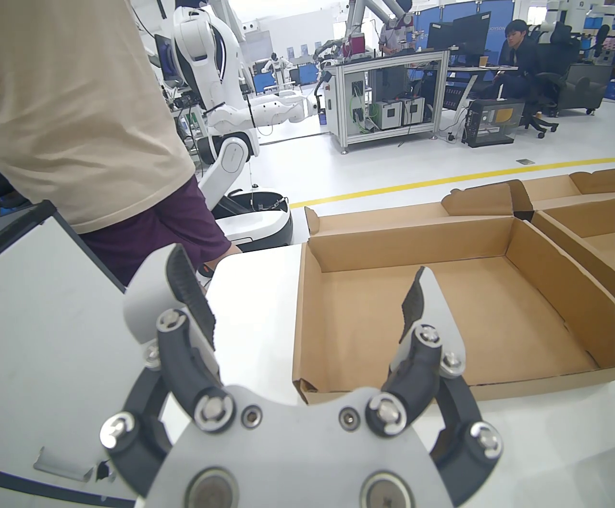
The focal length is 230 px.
Input: How far is the spot at (214, 110) from me, looking through this camera? A rough figure will do. Answer in a sentence.
Output: The photo places the spot at (214, 110) at a depth of 3 feet.
Input: Quick sanity check: the spot at (454, 69) more than 20 feet out from the camera?
Output: No.
Input: From where this photo was taken, how far away is the spot at (522, 135)? A rough figure will do. Answer in a sentence.
Output: Measured from the camera, the spot at (522, 135) is 8 feet away.
Input: Tell me how far into the scene the spot at (369, 198) sits, measured from the camera. A rough figure will do. Answer in a sentence.
Output: The camera's distance to the spot at (369, 198) comes out to 7 feet.
Input: Estimate, in the real 3D scene, the distance from the spot at (436, 421) to the spot at (454, 69). A rough figure will do. Answer in a sentence.
Output: The estimated distance from the spot at (454, 69) to the spot at (436, 421) is 11 feet.
Input: Is the distance from the camera to the spot at (436, 421) smaller than the distance from the camera to the spot at (228, 165)?
Output: Yes.
Input: I'm wondering how far the spot at (214, 110) is from the spot at (543, 315). A rough figure will do. Answer in a sentence.
Output: The Euclidean distance from the spot at (543, 315) to the spot at (214, 110) measures 4 feet.
